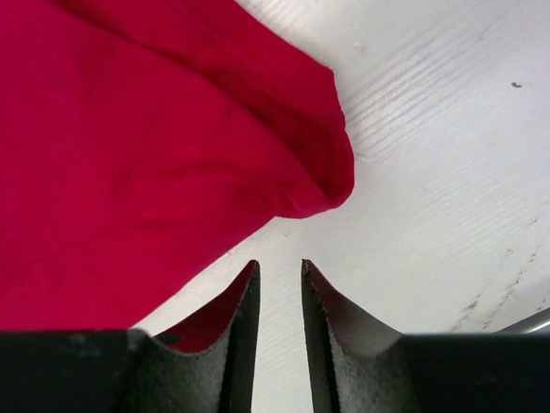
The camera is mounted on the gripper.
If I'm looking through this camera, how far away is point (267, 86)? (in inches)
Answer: around 7.3 in
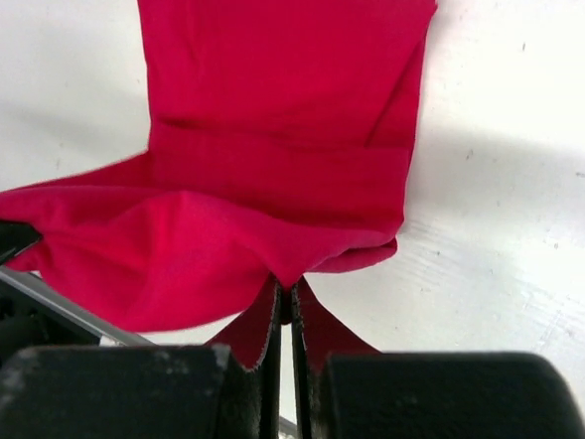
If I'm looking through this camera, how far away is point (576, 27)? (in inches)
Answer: around 8.2 in
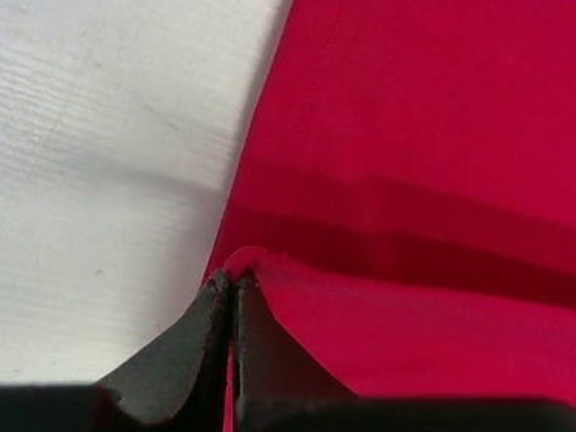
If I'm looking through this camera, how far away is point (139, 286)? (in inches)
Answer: around 7.4 in
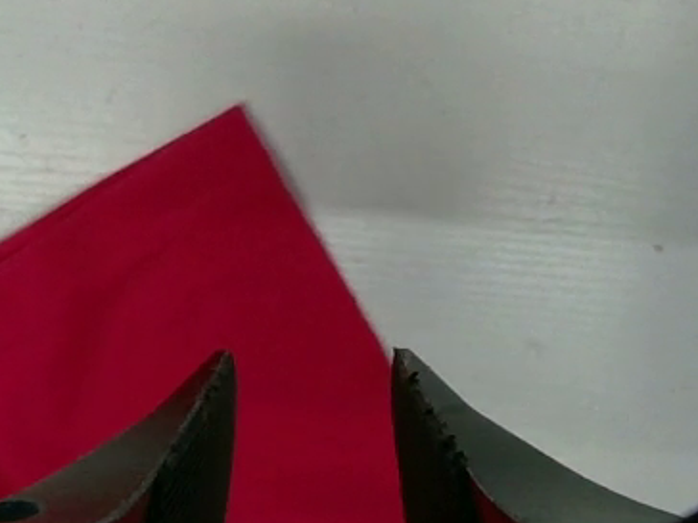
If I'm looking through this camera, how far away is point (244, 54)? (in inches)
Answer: around 6.7 in
